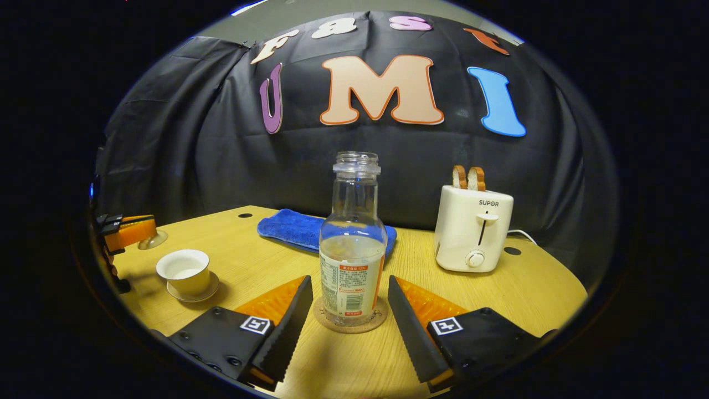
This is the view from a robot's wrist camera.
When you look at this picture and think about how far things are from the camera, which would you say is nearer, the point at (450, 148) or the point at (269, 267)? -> point at (269, 267)
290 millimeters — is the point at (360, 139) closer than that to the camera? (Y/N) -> N
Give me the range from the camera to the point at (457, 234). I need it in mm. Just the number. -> 263
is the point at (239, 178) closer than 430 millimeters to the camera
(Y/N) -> N
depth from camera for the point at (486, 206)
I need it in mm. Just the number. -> 225
